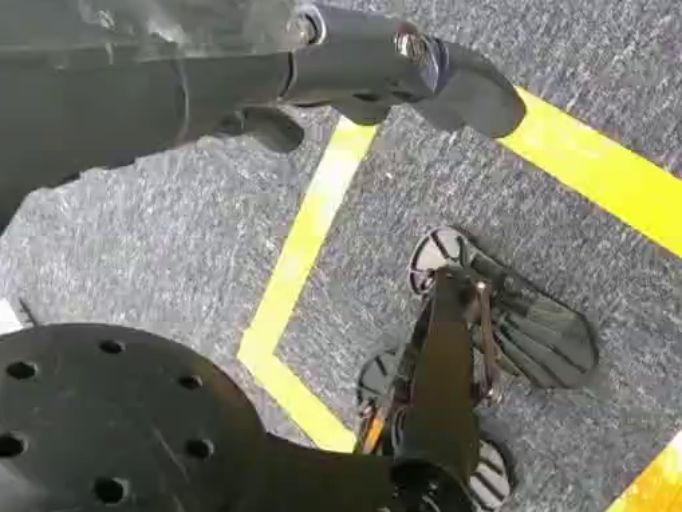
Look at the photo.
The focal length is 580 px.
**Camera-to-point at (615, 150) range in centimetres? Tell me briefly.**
Close to 35.6 centimetres.

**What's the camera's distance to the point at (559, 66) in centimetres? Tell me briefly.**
That's 37.2 centimetres.

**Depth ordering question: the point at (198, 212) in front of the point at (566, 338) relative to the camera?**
no

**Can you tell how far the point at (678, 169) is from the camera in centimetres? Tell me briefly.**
33.8 centimetres.

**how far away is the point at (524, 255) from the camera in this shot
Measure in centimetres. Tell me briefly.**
The camera is 39.4 centimetres from the point at (524, 255).

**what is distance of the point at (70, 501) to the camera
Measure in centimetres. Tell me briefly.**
The depth is 12.1 centimetres.

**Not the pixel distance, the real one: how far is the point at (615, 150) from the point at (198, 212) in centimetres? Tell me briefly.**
About 37.9 centimetres, straight-line.

